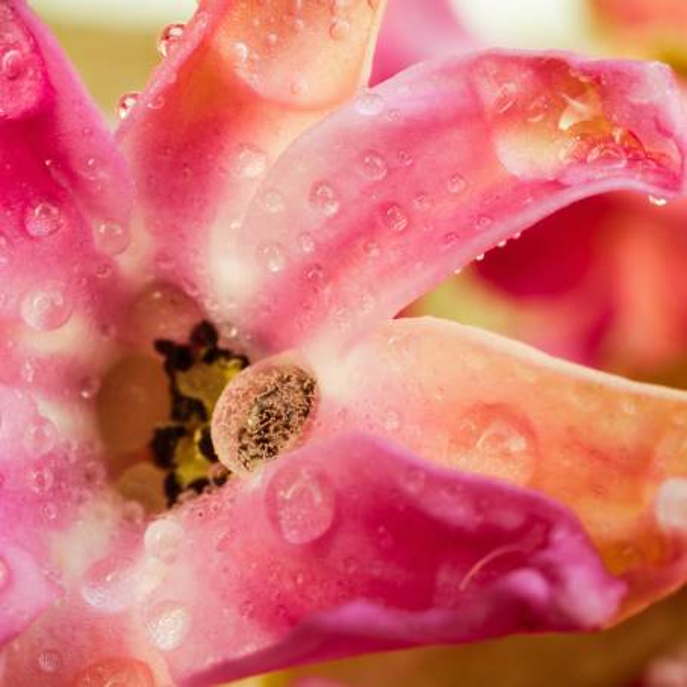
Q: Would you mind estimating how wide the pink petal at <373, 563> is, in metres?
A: Looks like 0.006 metres.
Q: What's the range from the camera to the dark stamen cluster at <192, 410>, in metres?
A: Roughly 0.075 metres.
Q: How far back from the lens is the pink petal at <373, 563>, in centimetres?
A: About 6.0 centimetres.
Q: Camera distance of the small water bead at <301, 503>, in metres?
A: Roughly 0.062 metres.
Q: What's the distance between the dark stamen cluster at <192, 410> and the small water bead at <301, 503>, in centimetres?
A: I get 1.4 centimetres.
